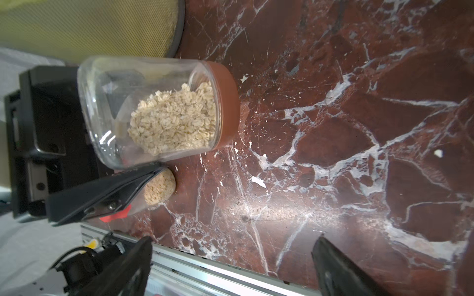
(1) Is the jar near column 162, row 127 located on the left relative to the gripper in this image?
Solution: Yes.
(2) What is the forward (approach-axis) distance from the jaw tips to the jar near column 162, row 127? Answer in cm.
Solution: 5.8 cm.
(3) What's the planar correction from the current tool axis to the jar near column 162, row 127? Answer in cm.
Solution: 5.4 cm left, 4.4 cm up.
